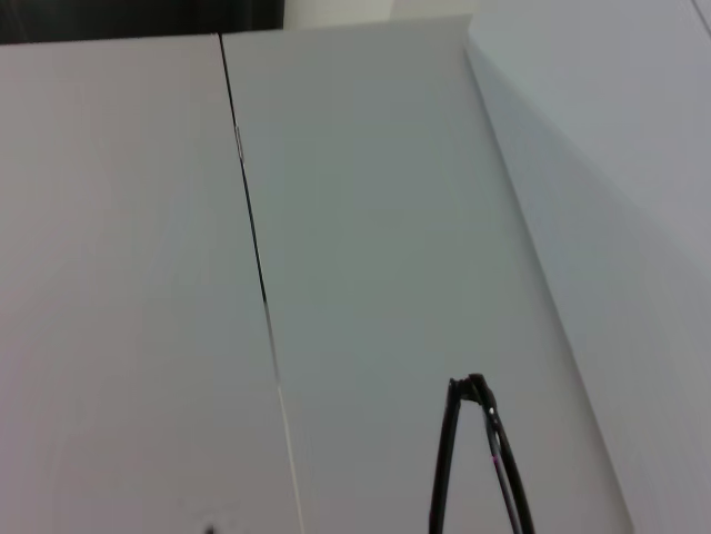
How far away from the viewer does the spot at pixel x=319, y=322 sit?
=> The camera is 81.4 cm from the spot at pixel x=319, y=322.
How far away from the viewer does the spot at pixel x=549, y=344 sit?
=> 84.5 cm, roughly.
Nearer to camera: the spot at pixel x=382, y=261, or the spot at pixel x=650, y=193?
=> The nearer one is the spot at pixel x=650, y=193.
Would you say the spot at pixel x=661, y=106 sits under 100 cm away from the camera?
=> yes
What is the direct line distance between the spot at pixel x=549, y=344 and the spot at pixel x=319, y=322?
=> Roughly 28.9 cm.
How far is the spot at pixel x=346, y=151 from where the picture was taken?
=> I'd say 90.6 cm.
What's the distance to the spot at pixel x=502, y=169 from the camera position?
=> That's 93.1 cm.
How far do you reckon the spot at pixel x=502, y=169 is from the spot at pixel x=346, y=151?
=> About 21.8 cm.
